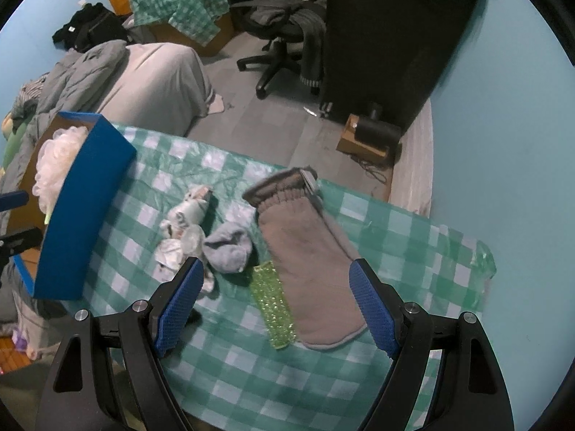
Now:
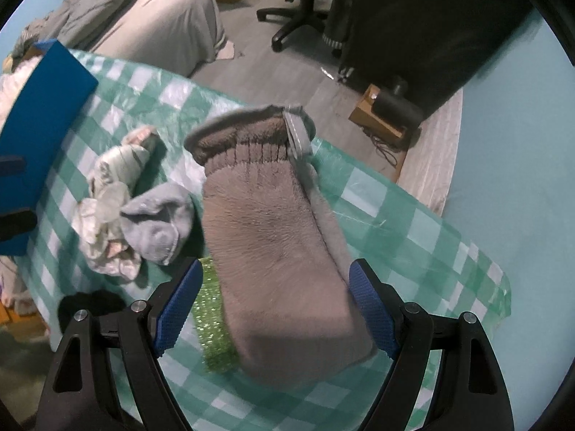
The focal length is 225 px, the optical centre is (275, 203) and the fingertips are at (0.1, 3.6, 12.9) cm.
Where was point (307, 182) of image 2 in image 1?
[319, 206]
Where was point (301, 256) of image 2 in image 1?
[324, 250]
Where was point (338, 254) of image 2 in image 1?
[345, 246]
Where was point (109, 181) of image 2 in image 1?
[185, 224]
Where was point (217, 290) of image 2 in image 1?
[275, 284]
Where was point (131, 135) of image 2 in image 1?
[192, 192]
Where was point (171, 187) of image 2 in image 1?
[234, 223]
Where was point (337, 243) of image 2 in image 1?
[343, 240]
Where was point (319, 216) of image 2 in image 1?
[329, 224]
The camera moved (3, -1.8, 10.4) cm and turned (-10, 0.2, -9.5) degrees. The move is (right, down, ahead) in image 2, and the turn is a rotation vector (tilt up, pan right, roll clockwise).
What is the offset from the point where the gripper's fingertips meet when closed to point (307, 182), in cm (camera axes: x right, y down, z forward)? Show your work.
Same point in image 1: (319, 206)
Lens distortion: small
Corrected for the turn = (319, 206) rotated by (10, -0.2, 9.5) degrees = (321, 174)
Parallax in x = 321 - 307 = 14 px
Pixels from centre = 321 - 275 = 46 px
Depth = (focal length * move right - pixels from centre * move ahead) / parallax = (225 * 3 - 46 * 10.4) / 14 = (675 - 478.4) / 14 = 196.6 / 14 = 14.0 cm
Right of the camera = (x - centre x) * depth / focal length = (307 - 275) * 14.0 / 225 = 2.0 cm
Down from the camera = (y - centre y) * depth / focal length = (182 - 203) * 14.0 / 225 = -1.3 cm
Offset = (right, down, depth) - fingertips = (2.0, -1.3, 14.0) - (0.1, 3.6, 12.9) = (1.9, -4.9, 1.1) cm
Is that point where the fingertips would close? no
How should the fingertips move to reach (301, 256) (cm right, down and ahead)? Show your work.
Same point in image 1: (324, 250)
Lens distortion: small
Corrected for the turn = (324, 250) rotated by (10, -0.2, 9.5) degrees = (317, 217)
Parallax in y = 217 - 256 = -39 px
Pixels from centre = 217 - 203 = 14 px
Depth = (focal length * move down - pixels from centre * move ahead) / parallax = (225 * (-1.8) - 14 * 10.4) / (-39) = (-405 - 145.6) / (-39) = -550.6 / (-39) = 14.1 cm
Right of the camera = (x - centre x) * depth / focal length = (301 - 275) * 14.1 / 225 = 1.6 cm
Down from the camera = (y - centre y) * depth / focal length = (256 - 203) * 14.1 / 225 = 3.3 cm
Offset = (right, down, depth) - fingertips = (1.6, 3.3, 14.1) - (0.1, 3.6, 12.9) = (1.5, -0.3, 1.2) cm
Is that point where the fingertips would close? maybe
